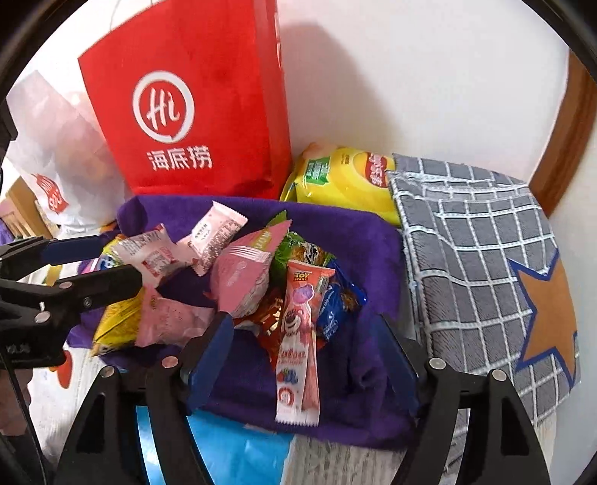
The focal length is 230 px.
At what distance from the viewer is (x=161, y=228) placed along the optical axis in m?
0.232

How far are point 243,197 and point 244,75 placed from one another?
135 mm

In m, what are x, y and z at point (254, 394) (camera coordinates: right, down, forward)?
(-0.036, 0.120, 0.156)

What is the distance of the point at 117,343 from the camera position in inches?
5.50

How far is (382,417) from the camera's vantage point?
116 mm

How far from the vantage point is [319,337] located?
0.174 m

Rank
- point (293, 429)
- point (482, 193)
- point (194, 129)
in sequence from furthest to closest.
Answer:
point (482, 193) → point (194, 129) → point (293, 429)

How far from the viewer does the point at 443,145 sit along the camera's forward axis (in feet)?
0.926

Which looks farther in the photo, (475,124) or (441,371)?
(475,124)

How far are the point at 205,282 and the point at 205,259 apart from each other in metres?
0.025

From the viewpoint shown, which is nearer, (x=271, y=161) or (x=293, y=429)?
(x=293, y=429)

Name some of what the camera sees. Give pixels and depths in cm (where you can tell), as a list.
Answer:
- small blue packet (337, 304): 18.5 cm
- orange star (549, 318)
- yellow chip bag (348, 183): 25.5 cm

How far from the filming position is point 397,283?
18.5 cm

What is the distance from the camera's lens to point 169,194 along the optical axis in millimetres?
270

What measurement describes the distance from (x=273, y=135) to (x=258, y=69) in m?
0.073

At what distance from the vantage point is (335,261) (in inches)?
9.03

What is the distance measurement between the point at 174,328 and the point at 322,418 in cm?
13.3

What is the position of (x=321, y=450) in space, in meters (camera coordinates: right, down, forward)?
(0.017, 0.160, 0.126)
